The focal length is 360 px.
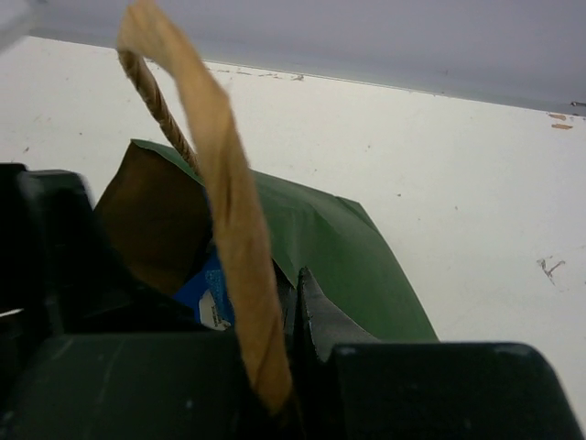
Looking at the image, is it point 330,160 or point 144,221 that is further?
point 330,160

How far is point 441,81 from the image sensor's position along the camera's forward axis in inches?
22.32

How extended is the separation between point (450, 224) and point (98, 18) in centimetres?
61.5

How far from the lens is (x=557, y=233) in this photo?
46.2cm

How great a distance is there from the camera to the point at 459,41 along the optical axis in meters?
0.511

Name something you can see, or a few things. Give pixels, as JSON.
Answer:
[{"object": "tan handle", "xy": [228, 228]}]

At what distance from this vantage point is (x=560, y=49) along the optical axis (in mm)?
500

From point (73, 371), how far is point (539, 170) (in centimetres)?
59.6

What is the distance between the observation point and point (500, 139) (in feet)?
1.703

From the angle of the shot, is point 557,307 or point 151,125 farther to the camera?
point 151,125

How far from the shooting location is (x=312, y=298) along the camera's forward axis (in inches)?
4.24

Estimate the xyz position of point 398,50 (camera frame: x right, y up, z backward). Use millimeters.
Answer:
(148, 263, -538)

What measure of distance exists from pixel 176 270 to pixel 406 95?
0.446 meters

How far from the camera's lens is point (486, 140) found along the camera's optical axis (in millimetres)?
517

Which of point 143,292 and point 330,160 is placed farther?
point 330,160

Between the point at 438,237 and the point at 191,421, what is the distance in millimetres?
460

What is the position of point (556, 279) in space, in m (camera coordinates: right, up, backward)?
(0.314, -0.066, -0.437)

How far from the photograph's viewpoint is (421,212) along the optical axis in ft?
1.528
